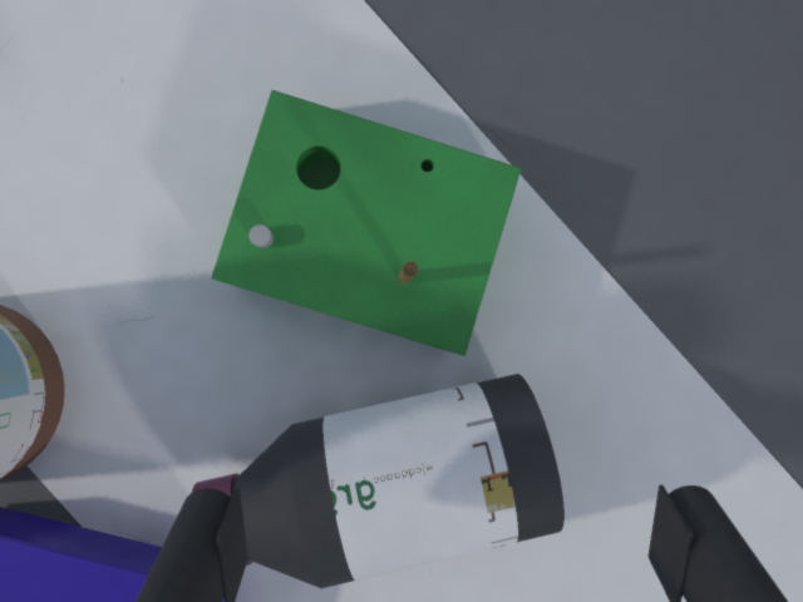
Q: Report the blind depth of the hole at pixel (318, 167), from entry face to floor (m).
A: 0.018 m
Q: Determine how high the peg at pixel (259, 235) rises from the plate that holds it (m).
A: 0.006 m
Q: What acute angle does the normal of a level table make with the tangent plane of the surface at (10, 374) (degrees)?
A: 0 deg
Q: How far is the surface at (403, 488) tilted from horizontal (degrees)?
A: 9 deg
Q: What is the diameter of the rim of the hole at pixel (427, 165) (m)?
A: 0.005 m
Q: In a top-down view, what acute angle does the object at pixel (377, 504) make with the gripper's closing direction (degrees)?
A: 12 deg
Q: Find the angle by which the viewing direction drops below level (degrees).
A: 87 deg
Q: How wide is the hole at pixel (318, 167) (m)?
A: 0.015 m
